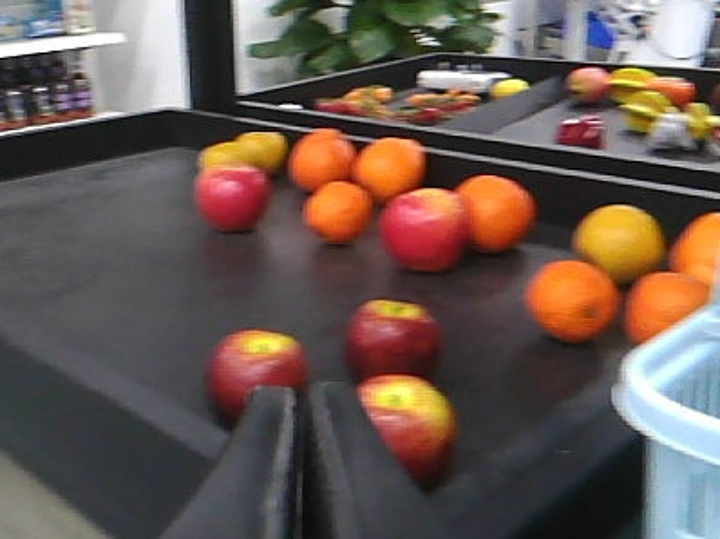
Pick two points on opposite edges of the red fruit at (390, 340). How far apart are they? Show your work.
Physical span ≈ 7.2 cm
Edge pixels: (348, 340), (440, 340)
Apparent span = 440 - 348 = 92 px
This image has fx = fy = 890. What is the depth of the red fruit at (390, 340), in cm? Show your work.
Depth = focal length * physical span / apparent span = 890 * 7.2 / 92 = 69.7 cm
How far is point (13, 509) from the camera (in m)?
0.965
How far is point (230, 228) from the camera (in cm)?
115.3
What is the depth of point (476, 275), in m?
0.987
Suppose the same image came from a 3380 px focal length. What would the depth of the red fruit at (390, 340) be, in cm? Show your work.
Depth = focal length * physical span / apparent span = 3380 * 7.2 / 92 = 264.5 cm
